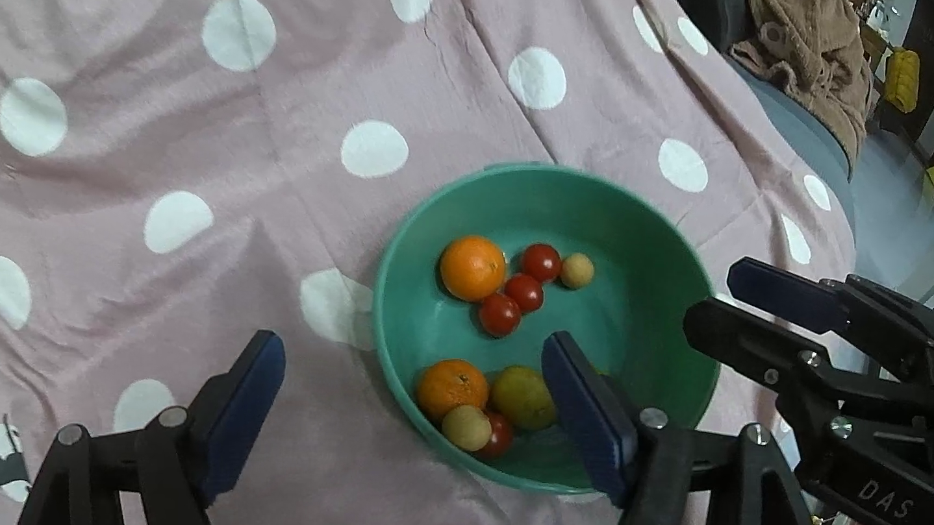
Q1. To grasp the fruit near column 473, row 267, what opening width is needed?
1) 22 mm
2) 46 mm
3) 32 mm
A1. 2

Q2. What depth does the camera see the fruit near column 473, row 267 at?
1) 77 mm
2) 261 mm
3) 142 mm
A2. 2

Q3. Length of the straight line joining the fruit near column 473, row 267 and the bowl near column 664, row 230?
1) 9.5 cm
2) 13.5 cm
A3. 2

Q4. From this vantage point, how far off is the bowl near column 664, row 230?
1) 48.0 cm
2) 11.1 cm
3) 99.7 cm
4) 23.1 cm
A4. 4

